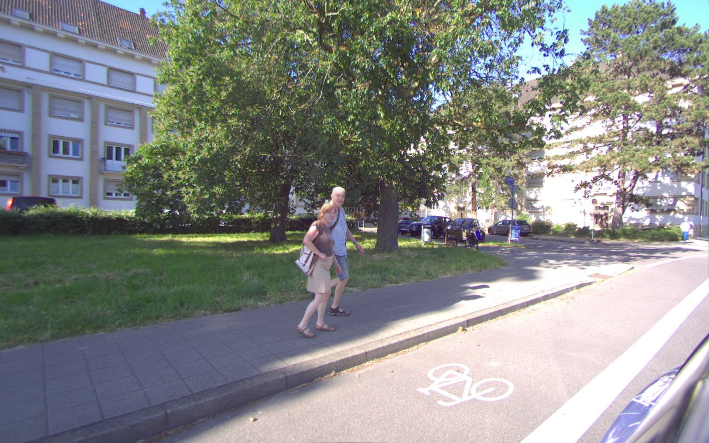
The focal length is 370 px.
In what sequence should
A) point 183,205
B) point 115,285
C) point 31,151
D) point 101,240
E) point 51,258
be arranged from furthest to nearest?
point 31,151 → point 101,240 → point 183,205 → point 51,258 → point 115,285

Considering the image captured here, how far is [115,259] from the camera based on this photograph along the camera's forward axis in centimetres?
918

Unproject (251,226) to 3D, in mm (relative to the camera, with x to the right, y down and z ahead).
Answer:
(-6390, 609, 23839)

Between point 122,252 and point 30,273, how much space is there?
4134 mm

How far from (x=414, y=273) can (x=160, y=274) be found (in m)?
5.44

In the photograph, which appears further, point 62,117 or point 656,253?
point 62,117

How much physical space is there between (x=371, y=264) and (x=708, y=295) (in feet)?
22.9

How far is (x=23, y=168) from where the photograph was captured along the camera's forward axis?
2805 cm

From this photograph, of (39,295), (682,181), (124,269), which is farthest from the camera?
(682,181)

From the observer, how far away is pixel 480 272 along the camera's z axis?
903cm

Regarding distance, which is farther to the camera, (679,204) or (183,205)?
(679,204)

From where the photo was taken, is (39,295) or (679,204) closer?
(39,295)

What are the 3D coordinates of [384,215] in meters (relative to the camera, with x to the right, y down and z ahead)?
(1.20, -0.08, 12.54)

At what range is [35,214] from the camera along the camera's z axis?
16.2 m

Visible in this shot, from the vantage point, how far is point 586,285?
332 inches

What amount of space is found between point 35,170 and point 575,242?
129 ft

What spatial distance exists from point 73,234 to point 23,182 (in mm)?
17467

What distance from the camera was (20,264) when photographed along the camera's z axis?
26.9 feet

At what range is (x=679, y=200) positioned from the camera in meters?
36.2

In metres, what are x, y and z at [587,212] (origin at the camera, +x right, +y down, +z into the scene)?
(27.38, -0.54, 42.22)

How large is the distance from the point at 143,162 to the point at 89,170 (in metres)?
24.1

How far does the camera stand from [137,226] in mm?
18839

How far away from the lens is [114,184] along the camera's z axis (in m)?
13.5
